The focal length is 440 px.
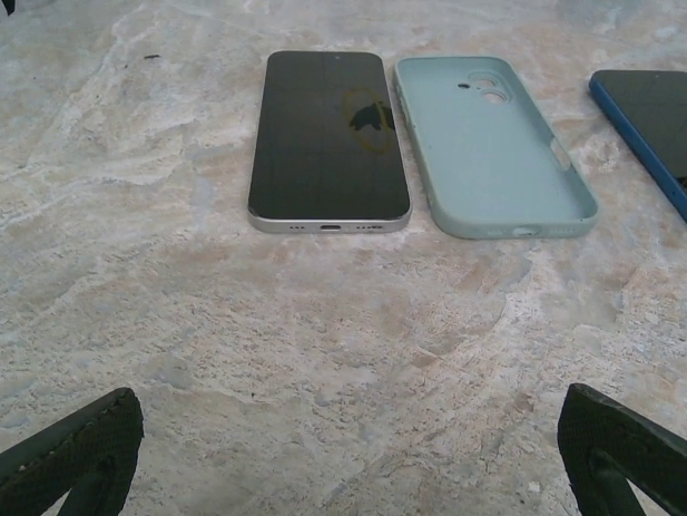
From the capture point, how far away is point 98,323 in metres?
0.151

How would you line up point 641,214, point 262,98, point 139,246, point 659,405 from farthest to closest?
point 262,98 → point 641,214 → point 139,246 → point 659,405

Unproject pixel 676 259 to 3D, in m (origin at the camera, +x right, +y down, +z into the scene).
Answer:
(0.143, 0.000, 0.185)

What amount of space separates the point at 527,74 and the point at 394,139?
0.456ft

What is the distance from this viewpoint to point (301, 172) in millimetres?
198

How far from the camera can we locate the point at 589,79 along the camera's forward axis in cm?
29.0

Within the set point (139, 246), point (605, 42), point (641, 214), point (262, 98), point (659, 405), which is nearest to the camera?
point (659, 405)

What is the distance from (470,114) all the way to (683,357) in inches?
6.12

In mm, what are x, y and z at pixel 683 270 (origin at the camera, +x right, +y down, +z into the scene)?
(143, 5, 181)

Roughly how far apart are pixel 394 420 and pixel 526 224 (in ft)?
0.334

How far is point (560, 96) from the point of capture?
10.77 inches

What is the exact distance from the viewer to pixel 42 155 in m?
0.211

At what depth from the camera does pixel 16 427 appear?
127 millimetres

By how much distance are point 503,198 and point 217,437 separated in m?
0.153

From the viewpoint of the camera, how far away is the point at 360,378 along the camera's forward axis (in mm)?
143

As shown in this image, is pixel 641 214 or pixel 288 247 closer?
pixel 288 247

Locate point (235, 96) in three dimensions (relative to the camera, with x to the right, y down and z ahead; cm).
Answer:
(-6.3, -9.4, 25.3)

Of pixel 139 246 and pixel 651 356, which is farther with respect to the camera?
pixel 139 246

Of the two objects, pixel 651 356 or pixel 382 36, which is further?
pixel 382 36

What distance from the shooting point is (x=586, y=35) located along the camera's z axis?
1.118 ft

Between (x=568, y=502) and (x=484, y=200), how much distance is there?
0.399 ft

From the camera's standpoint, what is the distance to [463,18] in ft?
1.151

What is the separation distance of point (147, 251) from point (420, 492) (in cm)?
13.2
